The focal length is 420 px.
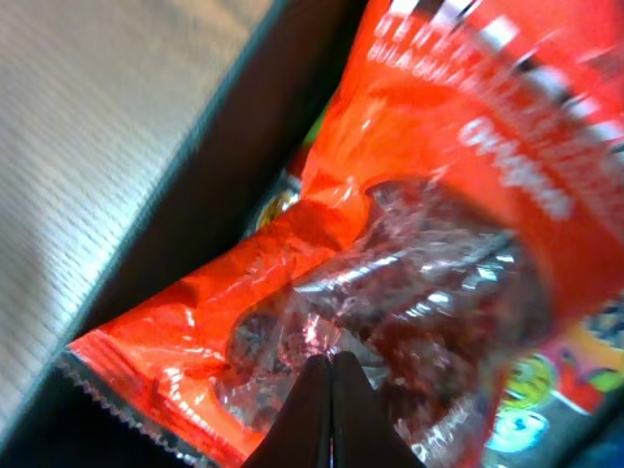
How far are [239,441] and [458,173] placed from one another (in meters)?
0.088

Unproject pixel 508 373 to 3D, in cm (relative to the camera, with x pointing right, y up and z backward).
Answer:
(5.9, -4.1, -12.3)

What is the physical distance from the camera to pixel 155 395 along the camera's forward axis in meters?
0.097

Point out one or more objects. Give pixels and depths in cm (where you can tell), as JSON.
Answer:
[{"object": "red packet", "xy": [459, 195], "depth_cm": 11.5}, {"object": "container wall", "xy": [173, 222]}]

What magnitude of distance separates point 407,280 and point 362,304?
1.4 centimetres

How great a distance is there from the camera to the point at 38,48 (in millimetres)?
173

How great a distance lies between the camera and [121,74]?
6.60 inches

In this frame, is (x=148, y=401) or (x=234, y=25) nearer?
(x=148, y=401)

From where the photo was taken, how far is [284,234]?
113 mm

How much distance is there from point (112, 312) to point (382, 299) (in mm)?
66

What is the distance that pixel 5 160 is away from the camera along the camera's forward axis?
0.596ft

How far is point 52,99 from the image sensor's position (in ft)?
0.572

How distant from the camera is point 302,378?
83mm

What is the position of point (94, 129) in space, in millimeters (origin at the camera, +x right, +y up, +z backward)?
(-88, 42, -173)

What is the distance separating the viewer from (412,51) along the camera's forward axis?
115 millimetres

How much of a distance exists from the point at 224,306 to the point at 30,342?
14.1 cm

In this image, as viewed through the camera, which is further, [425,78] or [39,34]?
[39,34]
